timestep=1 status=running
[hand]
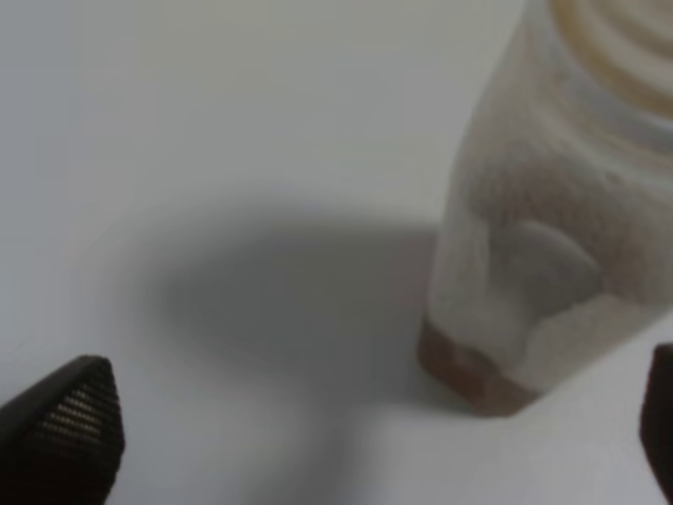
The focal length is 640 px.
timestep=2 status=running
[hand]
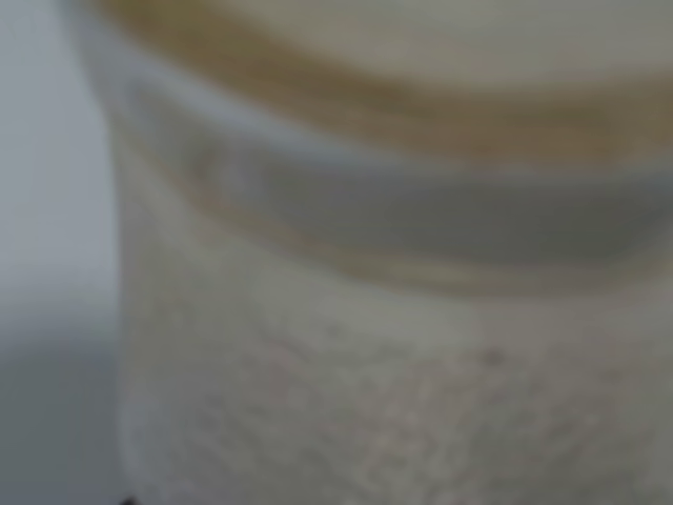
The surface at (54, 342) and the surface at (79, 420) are 2.6 centimeters apart.
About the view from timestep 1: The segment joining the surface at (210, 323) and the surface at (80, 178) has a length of 6.5 centimeters.
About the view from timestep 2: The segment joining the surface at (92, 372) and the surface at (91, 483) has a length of 3.0 centimeters.
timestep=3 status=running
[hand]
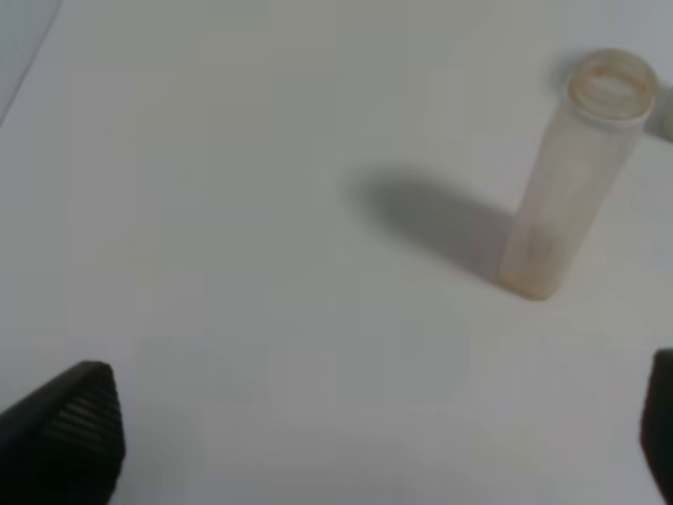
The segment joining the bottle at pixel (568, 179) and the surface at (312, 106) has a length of 23.4 centimeters.
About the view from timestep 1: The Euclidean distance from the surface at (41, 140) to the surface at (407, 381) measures 13.7 centimeters.
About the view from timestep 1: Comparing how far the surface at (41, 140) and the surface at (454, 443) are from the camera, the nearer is the surface at (454, 443).
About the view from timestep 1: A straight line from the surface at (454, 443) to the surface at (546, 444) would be 2.2 centimeters long.
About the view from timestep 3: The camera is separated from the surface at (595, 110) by 27.1 centimeters.
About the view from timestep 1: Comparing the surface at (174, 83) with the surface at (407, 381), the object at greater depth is the surface at (174, 83).
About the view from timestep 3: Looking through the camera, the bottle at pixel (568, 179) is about 30.3 centimeters away.
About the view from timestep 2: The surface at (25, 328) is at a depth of 18.1 centimeters.
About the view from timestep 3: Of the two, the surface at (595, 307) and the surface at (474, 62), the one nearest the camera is the surface at (595, 307).
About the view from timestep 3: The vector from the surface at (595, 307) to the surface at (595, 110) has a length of 14.2 centimeters.
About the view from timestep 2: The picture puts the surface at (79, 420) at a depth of 16.7 centimeters.
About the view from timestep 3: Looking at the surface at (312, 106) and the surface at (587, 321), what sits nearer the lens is the surface at (587, 321).
